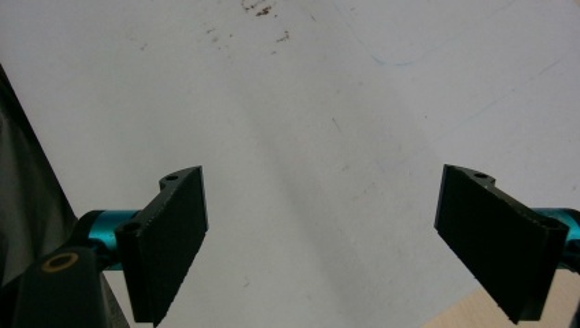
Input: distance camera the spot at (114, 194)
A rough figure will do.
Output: 26cm
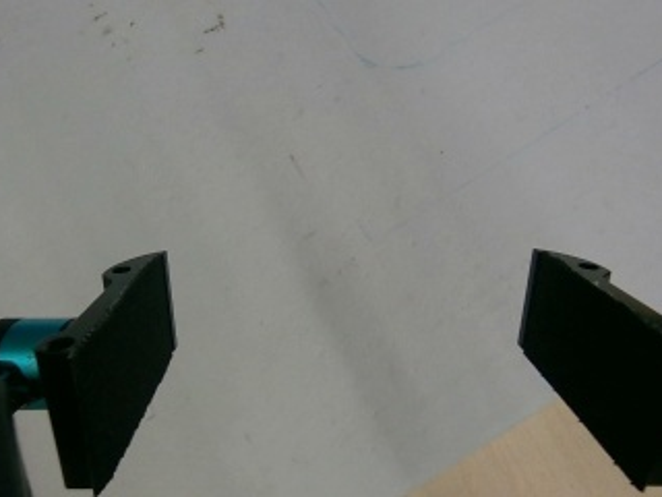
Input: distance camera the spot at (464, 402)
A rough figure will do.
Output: 24cm
